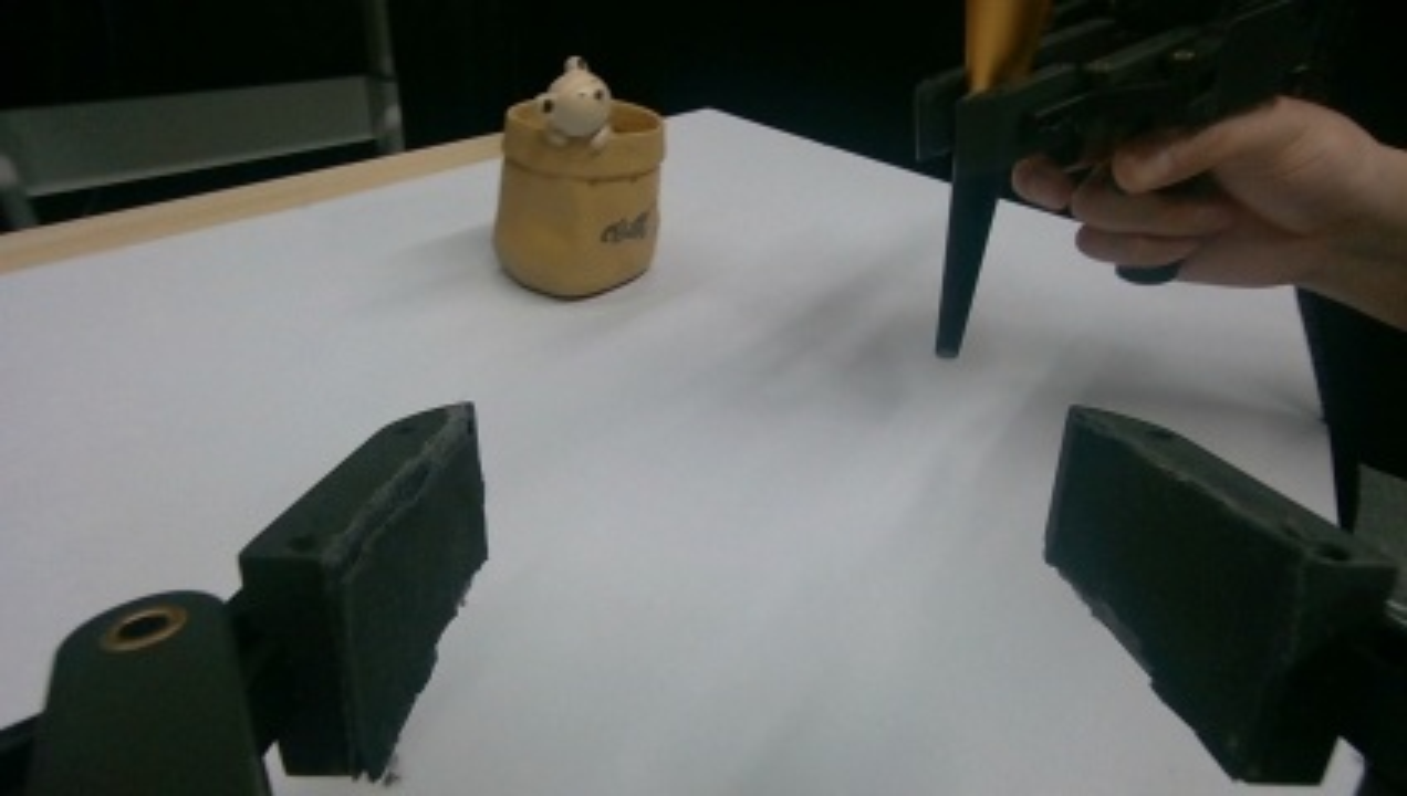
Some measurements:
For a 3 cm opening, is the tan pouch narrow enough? no
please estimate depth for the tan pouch Relative to the camera, the tan pouch sits at a depth of 32.5 cm.
